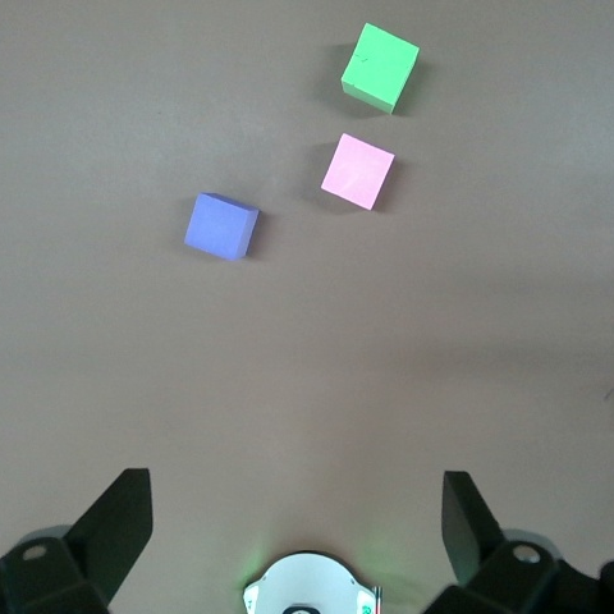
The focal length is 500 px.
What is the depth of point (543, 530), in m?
0.675
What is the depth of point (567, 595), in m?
0.099
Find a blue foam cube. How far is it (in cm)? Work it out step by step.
Pixel: (223, 223)
Edges: (211, 254), (230, 198)
Span in pixels = sqrt((230 - 211)**2 + (254 - 198)**2) = 59 px
Real span ~ 6.5 cm
Distance = focal length * real span / span in pixels = 500 * 6.5 / 59 = 55.1 cm
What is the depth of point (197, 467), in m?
0.684
